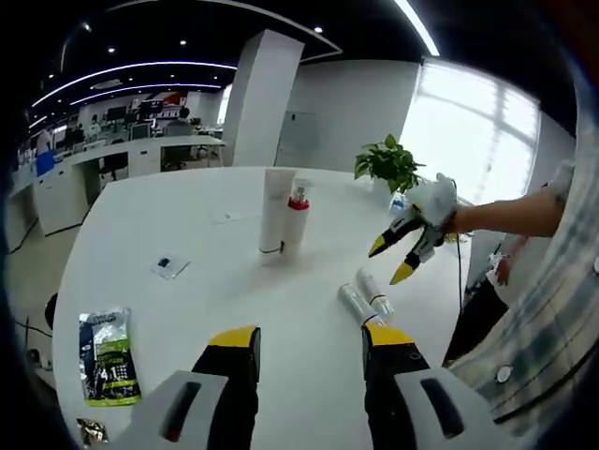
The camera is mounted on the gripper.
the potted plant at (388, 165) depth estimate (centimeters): 91.5
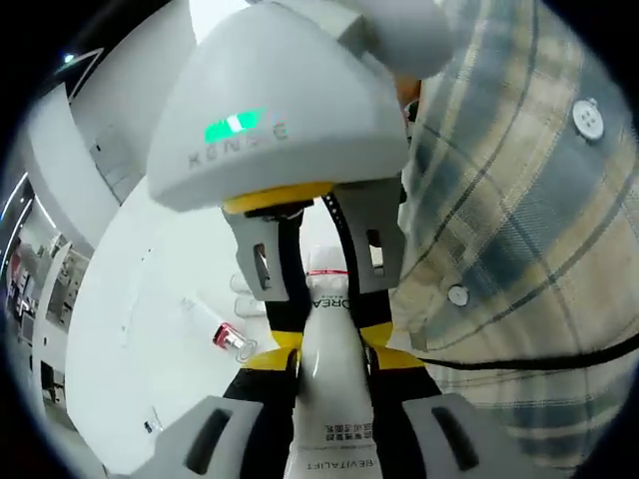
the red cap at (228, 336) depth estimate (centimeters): 24.9
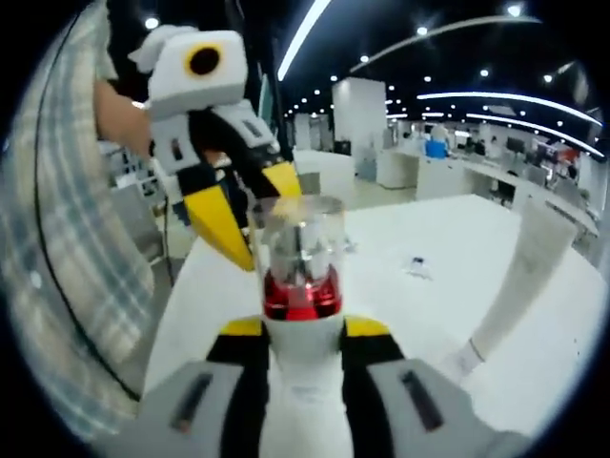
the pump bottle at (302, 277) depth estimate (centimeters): 7.9
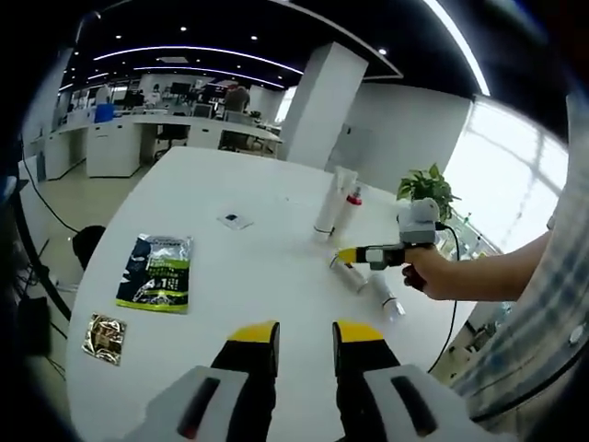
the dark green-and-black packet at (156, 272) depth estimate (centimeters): 22.8
